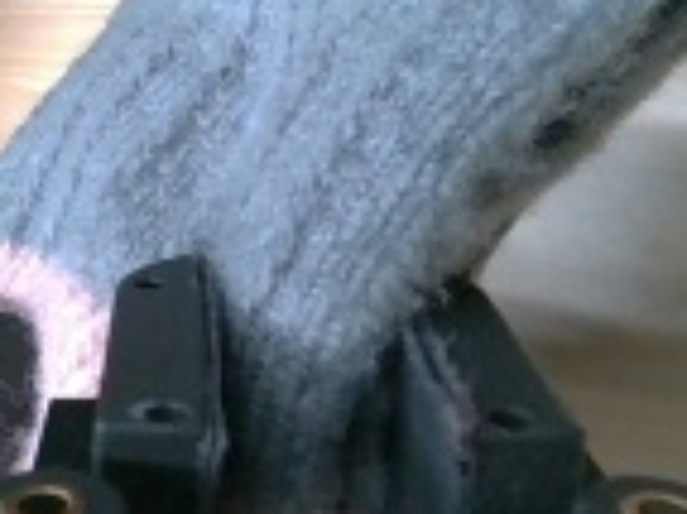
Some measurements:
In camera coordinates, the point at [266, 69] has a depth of 4.3 inches.
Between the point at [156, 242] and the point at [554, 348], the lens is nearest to the point at [156, 242].
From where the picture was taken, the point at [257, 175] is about 4.0 inches away.
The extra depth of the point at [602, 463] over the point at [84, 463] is 3.9 inches.
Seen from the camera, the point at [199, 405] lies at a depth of 2.9 inches.
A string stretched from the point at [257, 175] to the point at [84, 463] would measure 1.3 inches.
